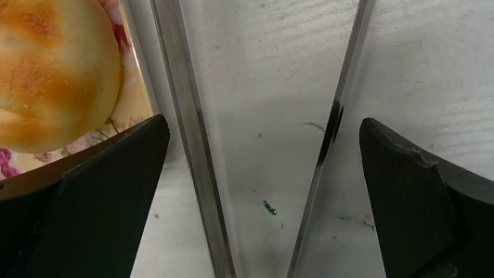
* **fingertip plane to the round bun located at (x=49, y=48):** 1.7 cm.
* **the round bun located at (x=49, y=48) left or right of hand:** Left.
